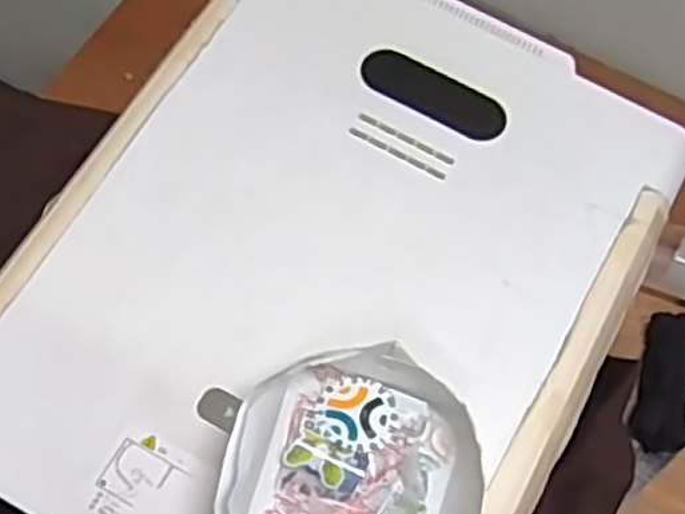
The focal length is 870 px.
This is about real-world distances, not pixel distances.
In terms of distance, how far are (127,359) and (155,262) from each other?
7.6 centimetres

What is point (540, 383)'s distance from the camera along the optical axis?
602 millimetres

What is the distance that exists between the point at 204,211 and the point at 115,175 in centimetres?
7.2

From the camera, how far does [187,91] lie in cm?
68.7

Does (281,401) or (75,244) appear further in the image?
(75,244)

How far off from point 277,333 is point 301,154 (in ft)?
0.48

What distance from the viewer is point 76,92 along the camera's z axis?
0.88 metres

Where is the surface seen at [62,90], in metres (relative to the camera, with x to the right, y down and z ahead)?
(-0.278, -0.164, 0.876)

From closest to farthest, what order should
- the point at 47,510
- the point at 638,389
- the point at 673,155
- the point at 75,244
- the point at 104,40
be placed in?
the point at 47,510 → the point at 75,244 → the point at 673,155 → the point at 638,389 → the point at 104,40

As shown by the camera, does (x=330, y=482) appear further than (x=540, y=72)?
No

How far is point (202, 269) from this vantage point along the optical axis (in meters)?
0.62

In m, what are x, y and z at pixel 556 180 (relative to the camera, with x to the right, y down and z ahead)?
(0.163, -0.057, 0.674)

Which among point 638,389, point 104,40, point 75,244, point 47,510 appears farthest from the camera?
point 104,40

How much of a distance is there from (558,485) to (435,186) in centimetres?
27.5

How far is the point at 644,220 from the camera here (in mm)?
666

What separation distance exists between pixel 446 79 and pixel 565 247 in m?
0.17

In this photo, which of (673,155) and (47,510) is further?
(673,155)

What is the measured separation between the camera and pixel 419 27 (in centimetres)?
73.2

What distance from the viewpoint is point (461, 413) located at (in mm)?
547

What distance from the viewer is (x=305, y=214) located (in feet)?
2.13

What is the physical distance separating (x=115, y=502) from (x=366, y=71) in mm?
382

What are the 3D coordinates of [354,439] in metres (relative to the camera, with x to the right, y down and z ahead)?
(0.008, 0.120, 0.558)

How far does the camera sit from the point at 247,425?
1.730 ft
